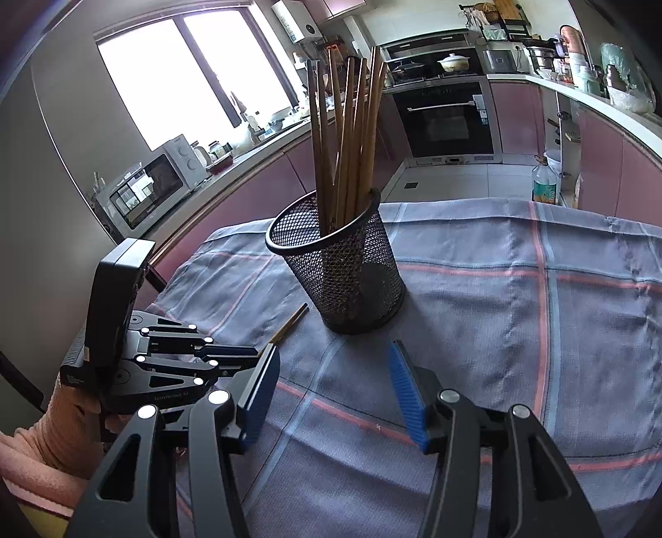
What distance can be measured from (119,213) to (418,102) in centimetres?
217.2

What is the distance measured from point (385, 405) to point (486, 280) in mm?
133

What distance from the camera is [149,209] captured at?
754 millimetres

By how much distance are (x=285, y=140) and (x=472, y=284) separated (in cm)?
108.6

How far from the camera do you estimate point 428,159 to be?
78.57 inches

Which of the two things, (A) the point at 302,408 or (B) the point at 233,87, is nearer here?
(A) the point at 302,408

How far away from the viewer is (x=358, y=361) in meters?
0.193

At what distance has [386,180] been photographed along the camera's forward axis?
1.880 meters

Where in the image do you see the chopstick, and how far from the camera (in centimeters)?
(290, 325), 25.3 centimeters

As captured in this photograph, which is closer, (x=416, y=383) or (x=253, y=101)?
(x=416, y=383)

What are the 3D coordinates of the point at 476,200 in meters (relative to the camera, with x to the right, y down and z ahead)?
(0.171, -0.102, 0.254)

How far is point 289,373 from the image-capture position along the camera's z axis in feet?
0.694

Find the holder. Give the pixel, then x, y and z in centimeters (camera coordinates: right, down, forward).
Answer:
(344, 282), at (0.8, -0.3, 17.7)

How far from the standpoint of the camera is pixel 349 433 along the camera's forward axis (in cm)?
15.4

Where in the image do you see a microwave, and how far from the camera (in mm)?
(157,186), 757 mm

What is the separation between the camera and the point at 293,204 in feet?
0.701

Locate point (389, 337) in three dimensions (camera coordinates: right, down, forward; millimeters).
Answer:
(46, 40, 199)

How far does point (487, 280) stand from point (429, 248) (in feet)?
0.245

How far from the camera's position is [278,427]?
177mm

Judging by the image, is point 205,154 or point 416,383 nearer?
point 416,383
